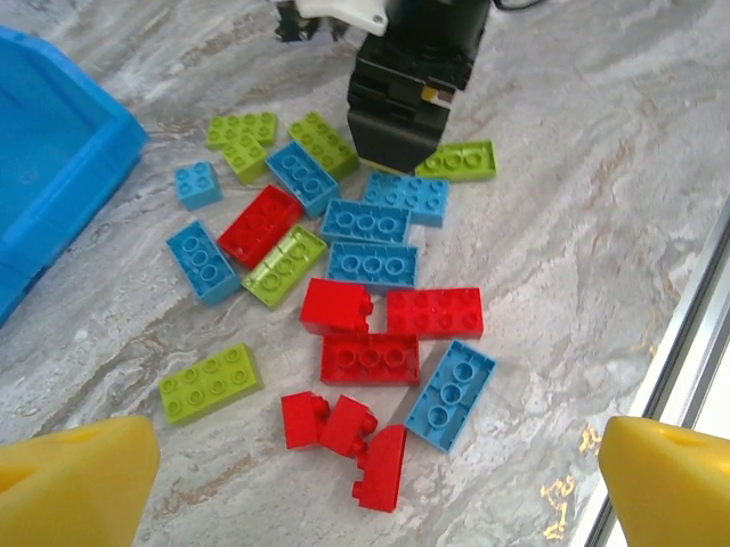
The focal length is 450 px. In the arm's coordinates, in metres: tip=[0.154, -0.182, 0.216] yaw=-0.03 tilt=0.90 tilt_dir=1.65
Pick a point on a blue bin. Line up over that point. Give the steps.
Blue bin: at (74, 168)
Spot straight below the gripper: (422, 472)
Gap right in the picture: about -0.262 m
Gap up in the picture: about 0.218 m
Picture right, in the arm's axes = (cos(yaw), sin(yaw)) = (cos(-0.03), sin(-0.03)) = (1.000, -0.030)
Picture up, in the arm's axes = (-sin(yaw), cos(yaw)) = (0.030, 1.000)
Move = gap right * picture right + gap up * picture up = -0.262 * (1.000, -0.030) + 0.218 * (0.030, 1.000) = (-0.255, 0.226) m
Target = tip + move = (0.154, -0.182) + (-0.255, 0.226) = (-0.101, 0.044) m
Length of the move = sqrt((-0.255)^2 + 0.226^2) = 0.341 m
Lined up already (within 0.02 m)? 0.341 >= 0.02, so no
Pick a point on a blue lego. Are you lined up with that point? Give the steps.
Blue lego: at (437, 418)
Spot straight below the gripper: (422, 472)
Gap right in the picture: about 0.011 m
Gap up in the picture: about 0.030 m
Picture right, in the arm's axes = (cos(yaw), sin(yaw)) = (cos(-0.03), sin(-0.03)) = (1.000, -0.030)
Picture up, in the arm's axes = (-sin(yaw), cos(yaw)) = (0.030, 1.000)
Move = gap right * picture right + gap up * picture up = 0.011 * (1.000, -0.030) + 0.030 * (0.030, 1.000) = (0.012, 0.030) m
Target = tip + move = (0.154, -0.182) + (0.012, 0.030) = (0.166, -0.152) m
Length of the move = sqrt(0.012^2 + 0.030^2) = 0.032 m
Lined up (within 0.02 m)? 0.032 >= 0.02, so no
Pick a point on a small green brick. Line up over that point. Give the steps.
Small green brick: at (310, 131)
Spot straight below the gripper: (422, 472)
Gap right in the picture: about -0.082 m
Gap up in the picture: about 0.267 m
Picture right, in the arm's axes = (cos(yaw), sin(yaw)) = (cos(-0.03), sin(-0.03)) = (1.000, -0.030)
Picture up, in the arm's axes = (-sin(yaw), cos(yaw)) = (0.030, 1.000)
Move = gap right * picture right + gap up * picture up = -0.082 * (1.000, -0.030) + 0.267 * (0.030, 1.000) = (-0.074, 0.269) m
Target = tip + move = (0.154, -0.182) + (-0.074, 0.269) = (0.080, 0.087) m
Length of the move = sqrt((-0.074)^2 + 0.269^2) = 0.279 m
Lined up already (within 0.02 m)? 0.279 >= 0.02, so no
